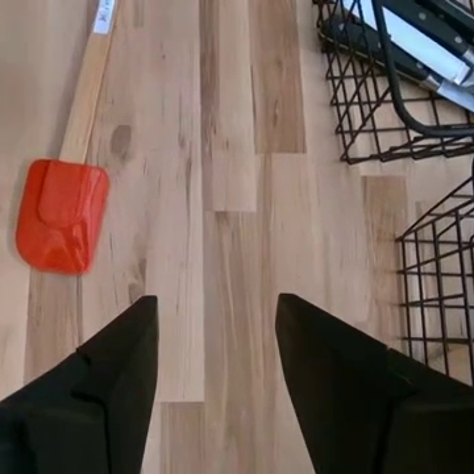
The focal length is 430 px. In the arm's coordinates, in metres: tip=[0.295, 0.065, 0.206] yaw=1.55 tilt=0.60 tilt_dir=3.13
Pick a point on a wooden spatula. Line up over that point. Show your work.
Wooden spatula: pixel (65, 192)
Going straight down, the gripper lands at: (199, 332)
Gap right in the image ~ -0.102 m
Gap up in the image ~ 0.103 m
Image right, in the arm's axes = (cos(yaw), sin(yaw)) = (cos(1.55), sin(1.55)) = (0.021, 1.000)
Image up, in the arm's axes = (-sin(yaw), cos(yaw)) = (-1.000, 0.021)
Move = gap right * image right + gap up * image up = -0.102 * (0.021, 1.000) + 0.103 * (-1.000, 0.021) = (-0.105, -0.100) m
Goal = tip + move = (0.295, 0.065) + (-0.105, -0.100) = (0.190, -0.035) m
Distance to move = sqrt((-0.105)**2 + (-0.100)**2) = 0.145 m
Already lined up (within 0.02 m)? 0.145 >= 0.02, so no
